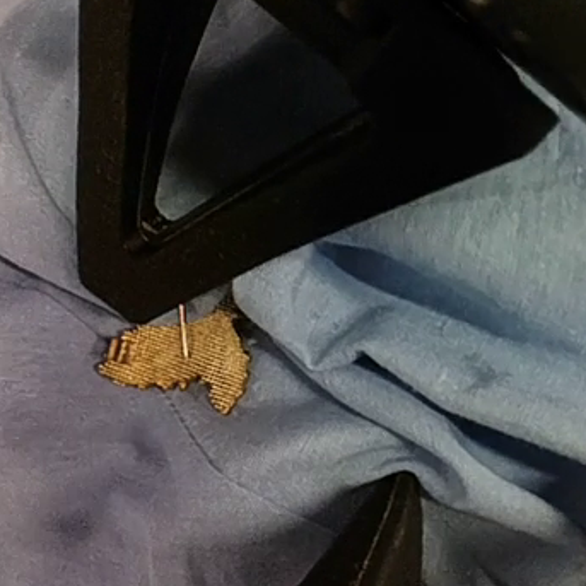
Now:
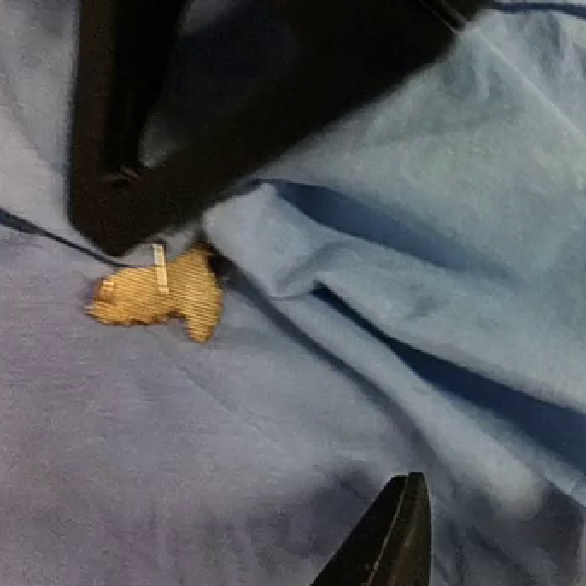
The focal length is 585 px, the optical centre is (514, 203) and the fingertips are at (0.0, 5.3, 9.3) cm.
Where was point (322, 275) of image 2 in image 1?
[365, 346]
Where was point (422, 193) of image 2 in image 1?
[484, 262]
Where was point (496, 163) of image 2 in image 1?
[568, 229]
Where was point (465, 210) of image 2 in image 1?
[531, 283]
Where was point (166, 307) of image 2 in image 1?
[187, 372]
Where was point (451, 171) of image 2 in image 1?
[517, 238]
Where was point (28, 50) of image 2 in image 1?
[38, 72]
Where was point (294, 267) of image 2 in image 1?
[333, 334]
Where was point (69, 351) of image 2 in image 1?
[77, 411]
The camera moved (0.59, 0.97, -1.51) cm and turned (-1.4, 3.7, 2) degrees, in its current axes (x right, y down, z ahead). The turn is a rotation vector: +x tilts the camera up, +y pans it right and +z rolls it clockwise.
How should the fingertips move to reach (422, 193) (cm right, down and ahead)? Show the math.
Match in image 1: (484, 262)
Lens distortion: small
With the camera's turn undone = (484, 262) rotated by (1.4, -3.7, -2) degrees = (448, 250)
Shift in y = 250 - 193 = 57 px
Pixels from centre = 250 - 203 = 47 px
Depth = (focal length · move down - pixels from centre · move ahead) / shift = (585 · 0.97 - 47 · (-1.51)) / 57 = (567.45 - (-70.97)) / 57 = 638.42 / 57 = 11.2 cm
Right of the camera = (x - centre x) · depth / focal length = (422 - 514) · 11.2 / 585 = -1.8 cm
Down from the camera = (y - centre y) · depth / focal length = (193 - 203) · 11.2 / 585 = -0.2 cm
From the fingertips = (right, down, depth) - fingertips = (-1.8, -0.2, 11.2) - (0.0, 5.3, 9.3) = (-1.8, -5.5, 1.9) cm
Between the fingers? no
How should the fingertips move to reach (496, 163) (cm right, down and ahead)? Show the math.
Match in image 1: (568, 229)
Lens distortion: small
With the camera's turn undone = (568, 229) rotated by (1.4, -3.7, -2) degrees = (531, 213)
Shift in y = 213 - 163 = 50 px
Pixels from centre = 213 - 203 = 10 px
Depth = (focal length · move down - pixels from centre · move ahead) / shift = (585 · 0.97 - 10 · (-1.51)) / 50 = (567.45 - (-15.1)) / 50 = 582.55 / 50 = 11.7 cm
Right of the camera = (x - centre x) · depth / focal length = (496 - 514) · 11.7 / 585 = -0.4 cm
Down from the camera = (y - centre y) · depth / focal length = (163 - 203) · 11.7 / 585 = -0.8 cm
From the fingertips = (right, down, depth) - fingertips = (-0.4, -0.8, 11.7) - (0.0, 5.3, 9.3) = (-0.4, -6.1, 2.4) cm
Between the fingers? no
